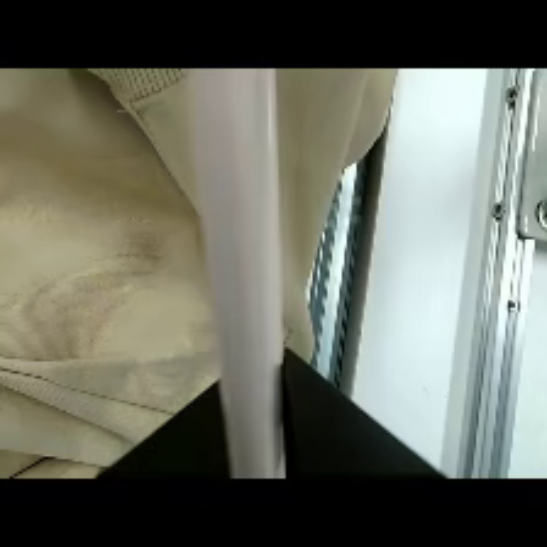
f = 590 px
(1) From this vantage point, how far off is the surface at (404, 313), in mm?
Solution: Around 325 mm
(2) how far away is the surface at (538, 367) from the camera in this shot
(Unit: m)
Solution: Around 0.34 m
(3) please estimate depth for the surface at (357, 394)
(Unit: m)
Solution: Around 0.32 m
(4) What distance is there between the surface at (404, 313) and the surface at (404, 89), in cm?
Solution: Around 13 cm
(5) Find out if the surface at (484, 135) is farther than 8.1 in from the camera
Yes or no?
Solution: Yes
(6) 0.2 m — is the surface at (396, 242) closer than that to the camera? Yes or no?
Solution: No
